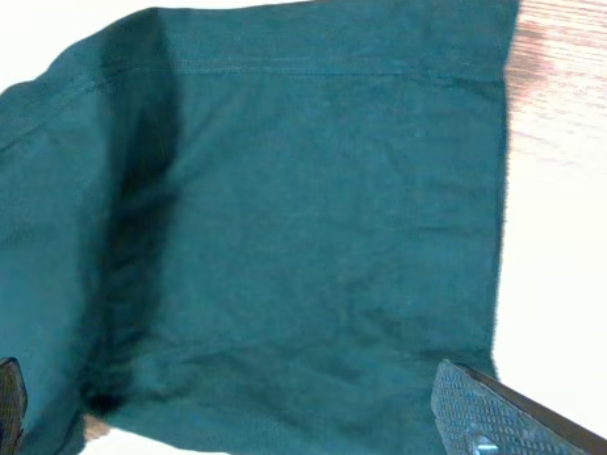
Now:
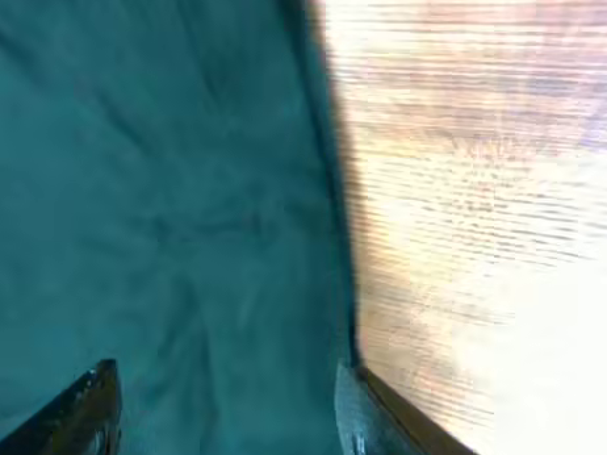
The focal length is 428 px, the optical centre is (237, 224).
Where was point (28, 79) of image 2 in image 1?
[383, 194]
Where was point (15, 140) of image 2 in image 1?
[354, 222]
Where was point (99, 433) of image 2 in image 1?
on the gripper
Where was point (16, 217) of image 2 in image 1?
[330, 267]
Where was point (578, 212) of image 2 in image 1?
out of view
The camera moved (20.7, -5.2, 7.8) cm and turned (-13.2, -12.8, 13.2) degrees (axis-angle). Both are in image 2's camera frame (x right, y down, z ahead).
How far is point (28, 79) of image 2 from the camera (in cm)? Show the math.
Match in image 1: (383, 194)
Lens distortion: small
Corrected for the turn = (383, 194) rotated by (13.2, 12.8, -13.2) degrees = (487, 31)
Parallax in x = 487 - 28 = 459 px
Pixels from centre = 487 - 237 = 250 px
Depth = (focal length × move right - pixels from centre × move ahead) / parallax = (428 × 20.7 - 250 × 7.8) / 459 = (8859.6 - 1950) / 459 = 6909.6 / 459 = 15.1 cm
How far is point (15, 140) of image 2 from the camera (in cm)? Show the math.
Match in image 1: (354, 222)
Lens distortion: small
Corrected for the turn = (354, 222) rotated by (13.2, 12.8, -13.2) degrees = (455, 74)
Parallax in x = 455 - 15 = 440 px
Pixels from centre = 455 - 237 = 218 px
Depth = (focal length × move right - pixels from centre × move ahead) / parallax = (428 × 20.7 - 218 × 7.8) / 440 = (8859.6 - 1700.4) / 440 = 7159.2 / 440 = 16.3 cm
